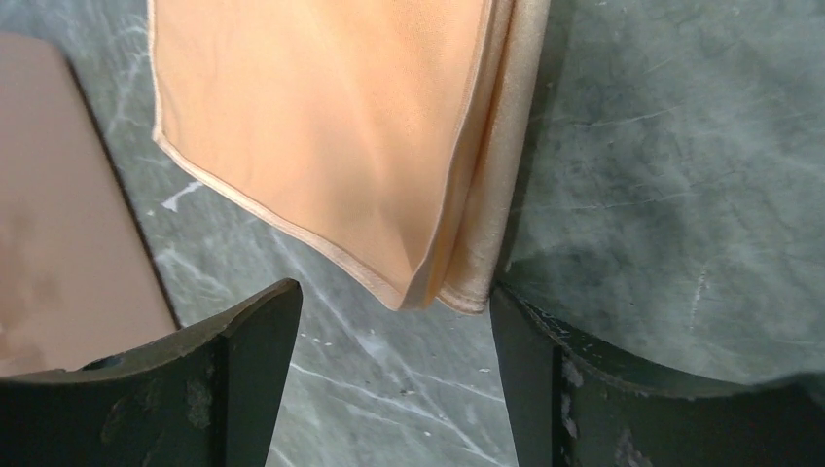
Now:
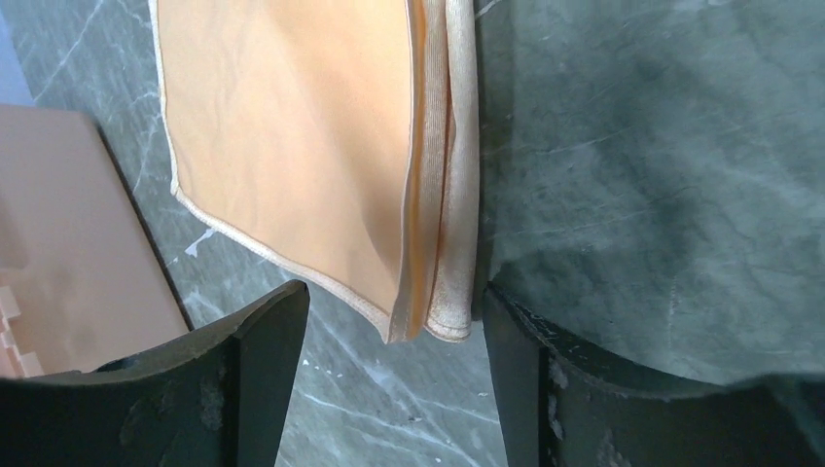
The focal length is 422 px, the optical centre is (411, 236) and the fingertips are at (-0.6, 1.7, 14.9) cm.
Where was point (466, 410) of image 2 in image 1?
[464, 385]
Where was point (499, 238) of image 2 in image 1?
[524, 212]
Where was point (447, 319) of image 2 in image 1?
[464, 290]
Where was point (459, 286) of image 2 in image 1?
[485, 257]
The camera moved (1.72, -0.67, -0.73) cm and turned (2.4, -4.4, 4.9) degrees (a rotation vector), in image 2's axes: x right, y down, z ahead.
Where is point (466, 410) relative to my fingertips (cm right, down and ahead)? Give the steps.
Same point in image 1: (464, 385)
Lens distortion: small
With the camera's turn undone = (464, 385) rotated by (-2.4, 4.4, -4.9) degrees = (512, 401)
Disparity in x = 512 - 466 = 46 px
Pixels from centre = 512 - 411 = 101 px
Depth = (focal length * move right - pixels from centre * move ahead) / disparity = (422 * 1.72 - 101 * (-0.73)) / 46 = (725.84 - (-73.73)) / 46 = 799.57 / 46 = 17.4 cm
Right of the camera = (x - centre x) * depth / focal length = (466 - 411) * 17.4 / 422 = 2.3 cm
Down from the camera = (y - centre y) * depth / focal length = (410 - 236) * 17.4 / 422 = 7.2 cm
Offset = (right, down, depth) - fingertips = (2.3, 7.2, 17.4) - (-0.6, 1.7, 14.9) = (2.9, 5.5, 2.5) cm
Between the fingers? no
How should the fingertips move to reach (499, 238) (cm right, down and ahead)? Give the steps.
Same point in image 1: (524, 212)
Lens distortion: small
With the camera's turn undone = (524, 212) rotated by (-2.4, 4.4, -4.9) degrees = (557, 218)
Disparity in x = 557 - 499 = 58 px
Pixels from centre = 557 - 411 = 146 px
Depth = (focal length * move right - pixels from centre * move ahead) / disparity = (422 * 1.72 - 146 * (-0.73)) / 58 = (725.84 - (-106.58)) / 58 = 832.42 / 58 = 14.4 cm
Right of the camera = (x - centre x) * depth / focal length = (499 - 411) * 14.4 / 422 = 3.0 cm
Down from the camera = (y - centre y) * depth / focal length = (238 - 236) * 14.4 / 422 = 0.1 cm
Offset = (right, down, depth) - fingertips = (3.0, 0.1, 14.4) - (-0.6, 1.7, 14.9) = (3.6, -1.6, -0.5) cm
Between the fingers? maybe
